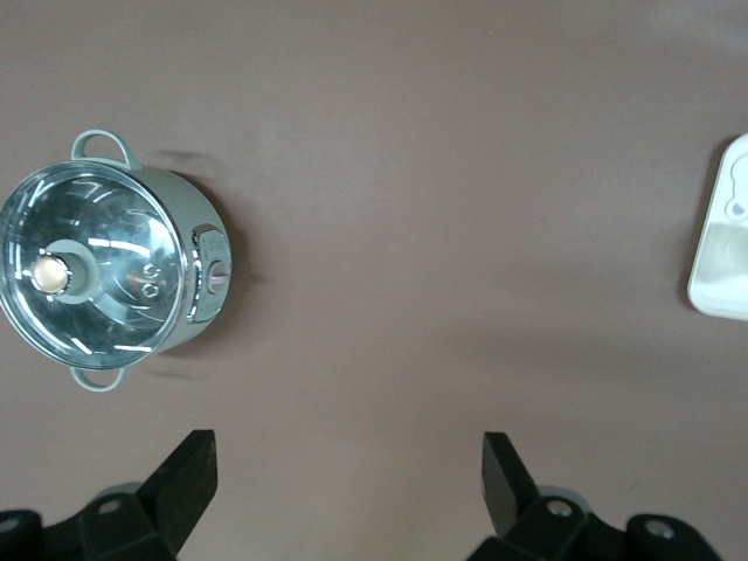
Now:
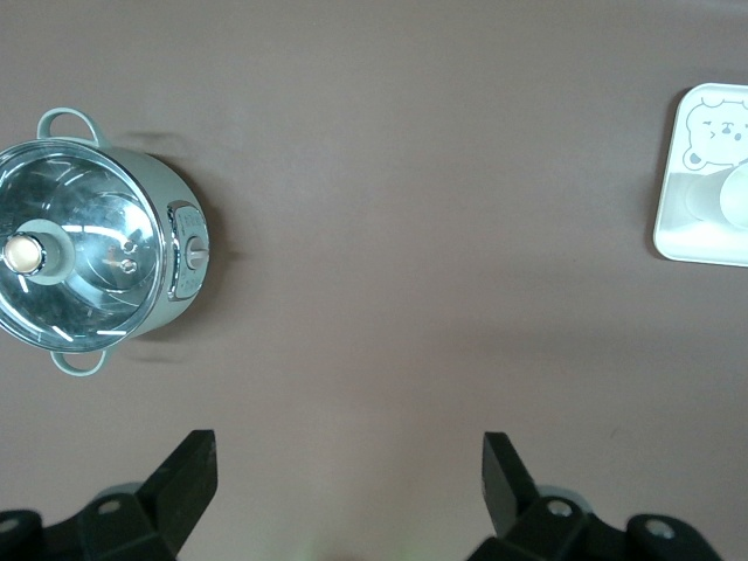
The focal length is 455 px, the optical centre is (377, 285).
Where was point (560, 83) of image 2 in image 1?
[598, 124]
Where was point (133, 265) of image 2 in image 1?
[155, 290]
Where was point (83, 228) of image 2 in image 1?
[110, 243]
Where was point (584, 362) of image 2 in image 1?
[606, 411]
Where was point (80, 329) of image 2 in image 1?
[100, 345]
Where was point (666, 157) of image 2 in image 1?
[707, 206]
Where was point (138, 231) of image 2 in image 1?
[162, 249]
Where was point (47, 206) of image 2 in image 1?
[76, 222]
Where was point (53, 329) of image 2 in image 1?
[75, 343]
